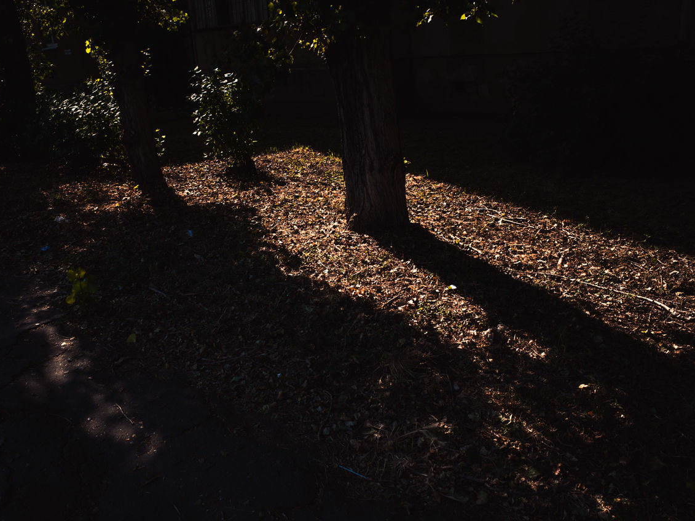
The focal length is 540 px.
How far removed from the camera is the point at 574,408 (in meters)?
3.20

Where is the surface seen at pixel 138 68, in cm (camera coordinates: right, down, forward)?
(-294, -270, 751)

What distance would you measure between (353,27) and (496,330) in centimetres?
281

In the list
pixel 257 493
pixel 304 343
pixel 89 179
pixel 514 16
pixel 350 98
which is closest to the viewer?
pixel 257 493

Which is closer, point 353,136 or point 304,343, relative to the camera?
point 304,343

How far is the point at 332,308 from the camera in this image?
4.43 m

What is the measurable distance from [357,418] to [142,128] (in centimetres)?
619

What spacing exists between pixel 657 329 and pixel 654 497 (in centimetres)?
167

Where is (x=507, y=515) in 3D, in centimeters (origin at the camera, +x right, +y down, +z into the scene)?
(76, 122, 259)

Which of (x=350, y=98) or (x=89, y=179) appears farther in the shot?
(x=89, y=179)

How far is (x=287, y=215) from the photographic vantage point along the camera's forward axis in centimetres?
659

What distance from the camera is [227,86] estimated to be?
331 inches

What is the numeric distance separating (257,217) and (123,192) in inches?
101

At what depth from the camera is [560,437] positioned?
3.01 m

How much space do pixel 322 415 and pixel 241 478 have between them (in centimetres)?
65

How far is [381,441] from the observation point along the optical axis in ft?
10.0

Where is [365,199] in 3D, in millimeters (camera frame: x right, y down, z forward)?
(193, -640, 5697)

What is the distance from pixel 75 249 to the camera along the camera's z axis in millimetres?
5907

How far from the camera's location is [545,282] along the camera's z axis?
4682 millimetres

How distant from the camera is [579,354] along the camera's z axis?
3.66 meters

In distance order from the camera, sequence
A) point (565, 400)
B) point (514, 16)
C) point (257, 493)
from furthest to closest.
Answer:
point (514, 16) → point (565, 400) → point (257, 493)

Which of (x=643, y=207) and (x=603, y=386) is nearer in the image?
(x=603, y=386)

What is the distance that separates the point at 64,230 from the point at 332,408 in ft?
15.6
